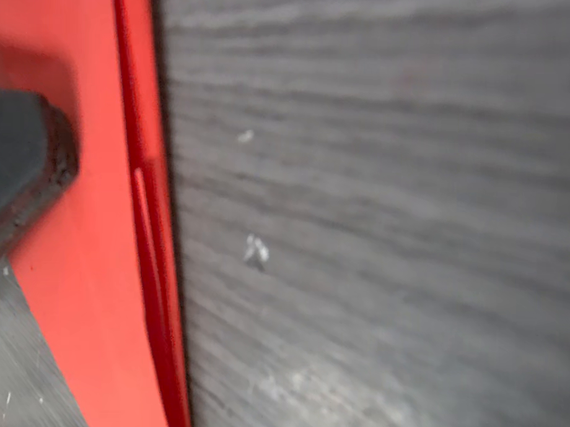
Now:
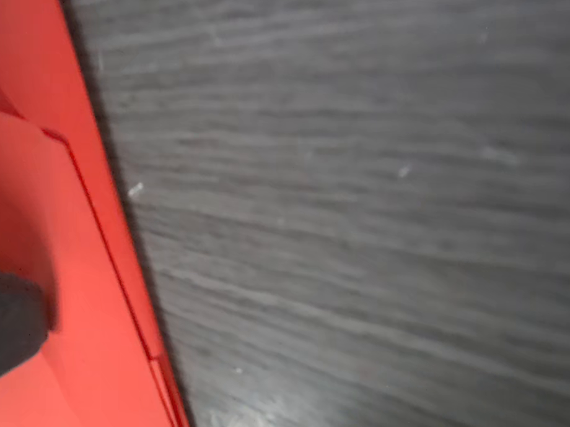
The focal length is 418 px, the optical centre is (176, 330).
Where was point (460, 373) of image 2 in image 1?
[568, 25]
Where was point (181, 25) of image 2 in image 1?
out of view
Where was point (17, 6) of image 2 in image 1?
out of view
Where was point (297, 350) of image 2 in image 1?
[321, 79]
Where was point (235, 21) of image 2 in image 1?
out of view
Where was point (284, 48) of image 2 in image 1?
out of view
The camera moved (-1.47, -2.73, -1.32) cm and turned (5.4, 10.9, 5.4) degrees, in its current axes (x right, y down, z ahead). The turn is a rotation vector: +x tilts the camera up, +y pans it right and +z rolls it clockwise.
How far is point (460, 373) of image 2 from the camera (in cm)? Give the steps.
Match in image 1: (568, 25)
Lens distortion: small, but non-square pixels can throw off triangulation
Estimated depth ≈ 5.4 cm
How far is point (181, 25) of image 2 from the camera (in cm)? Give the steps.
Match in image 1: out of view, so can't triangulate
Estimated depth ≈ 6.8 cm
